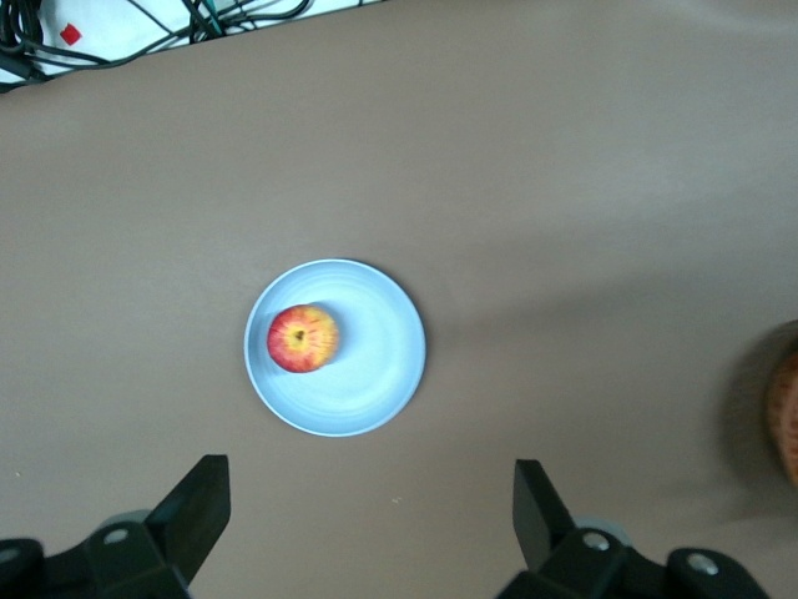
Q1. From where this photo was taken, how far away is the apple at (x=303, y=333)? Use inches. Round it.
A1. 20 inches

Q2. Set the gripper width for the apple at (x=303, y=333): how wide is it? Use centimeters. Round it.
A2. 7 centimeters

